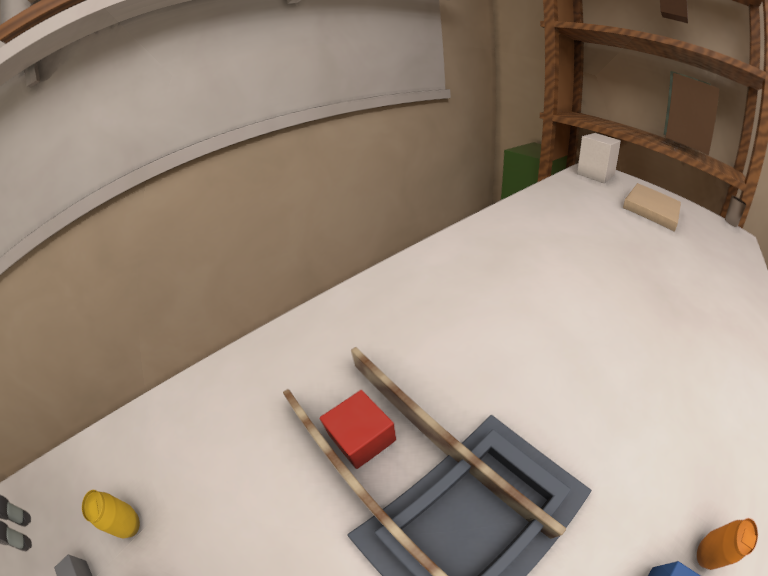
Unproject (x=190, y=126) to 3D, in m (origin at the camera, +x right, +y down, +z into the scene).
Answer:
(-0.659, -0.550, 0.829)

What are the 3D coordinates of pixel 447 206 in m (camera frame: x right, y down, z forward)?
(0.403, -0.517, 1.920)

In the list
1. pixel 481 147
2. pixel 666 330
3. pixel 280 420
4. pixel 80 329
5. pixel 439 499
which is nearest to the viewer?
pixel 439 499

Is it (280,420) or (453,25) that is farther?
(453,25)

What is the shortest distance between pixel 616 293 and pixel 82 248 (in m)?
1.49

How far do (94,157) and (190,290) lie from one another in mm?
660

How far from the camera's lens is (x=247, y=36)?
0.78 m

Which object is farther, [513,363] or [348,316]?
[348,316]

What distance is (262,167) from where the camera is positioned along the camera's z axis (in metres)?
1.10

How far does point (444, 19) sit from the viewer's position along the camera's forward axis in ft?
4.00

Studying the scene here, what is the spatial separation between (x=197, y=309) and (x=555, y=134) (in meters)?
1.88

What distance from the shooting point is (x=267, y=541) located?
0.20 meters

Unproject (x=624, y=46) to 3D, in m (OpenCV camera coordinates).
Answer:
(1.149, -1.154, 0.858)

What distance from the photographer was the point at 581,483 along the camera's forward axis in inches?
8.19

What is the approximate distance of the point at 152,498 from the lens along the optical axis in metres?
0.22

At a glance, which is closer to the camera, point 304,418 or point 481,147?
point 304,418

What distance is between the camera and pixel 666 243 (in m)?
0.50

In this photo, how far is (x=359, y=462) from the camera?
255 mm

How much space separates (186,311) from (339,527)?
1225 millimetres

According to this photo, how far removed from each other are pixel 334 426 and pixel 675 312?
0.53m

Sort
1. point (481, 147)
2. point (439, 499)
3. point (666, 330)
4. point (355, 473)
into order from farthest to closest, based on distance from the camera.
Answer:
point (481, 147) → point (666, 330) → point (355, 473) → point (439, 499)

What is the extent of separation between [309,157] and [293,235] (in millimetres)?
349

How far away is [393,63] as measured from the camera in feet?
3.88
